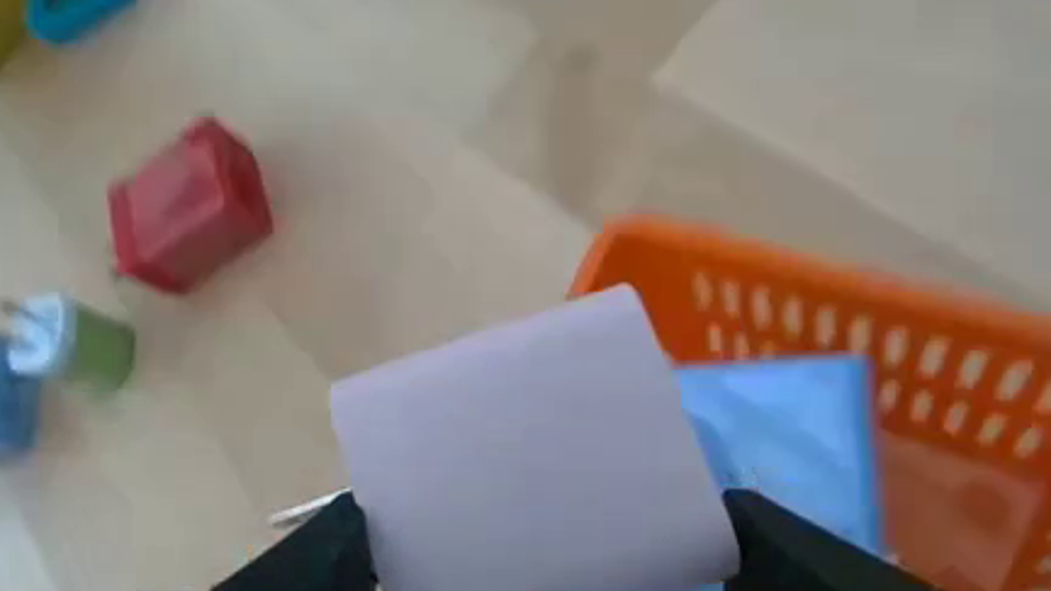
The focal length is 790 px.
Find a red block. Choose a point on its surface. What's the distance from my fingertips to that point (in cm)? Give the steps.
Where the fingertips would meet: pixel (559, 531), depth ≈ 10.9 cm
Red block: pixel (190, 205), depth ≈ 29.3 cm
Ahead = object depth - fingertip depth = 29.3 - 10.9 = 18.4 cm
Right of the fingertips ≈ -11.9 cm
Down from the fingertips ≈ -8.9 cm
Distance = √(ahead² + right² + down²) = √(18.4² + (-11.9)² + (-8.9)²) = 23.7 cm
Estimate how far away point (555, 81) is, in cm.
26.3
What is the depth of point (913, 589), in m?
0.074
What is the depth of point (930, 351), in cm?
15.6
